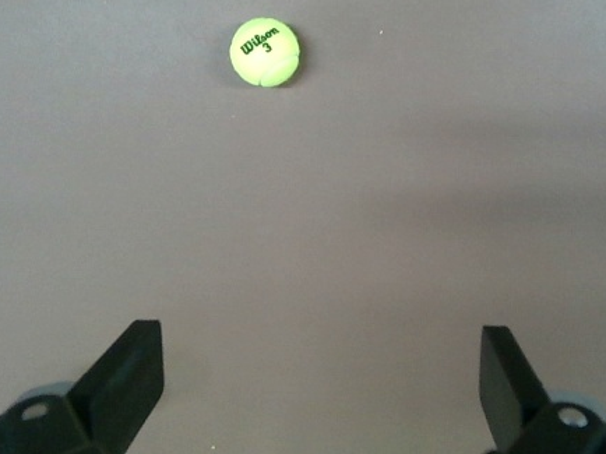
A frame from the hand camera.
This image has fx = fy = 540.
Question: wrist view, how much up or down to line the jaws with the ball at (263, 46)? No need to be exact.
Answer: Up 0.13 meters

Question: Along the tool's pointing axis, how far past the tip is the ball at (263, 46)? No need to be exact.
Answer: 0.37 meters

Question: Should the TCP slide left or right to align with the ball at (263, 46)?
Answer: Left

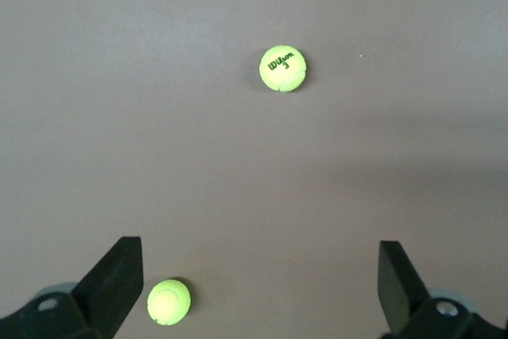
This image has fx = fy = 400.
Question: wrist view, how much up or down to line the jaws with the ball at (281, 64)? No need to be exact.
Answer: Up 0.09 meters

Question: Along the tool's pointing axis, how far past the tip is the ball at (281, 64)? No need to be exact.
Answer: 0.42 meters

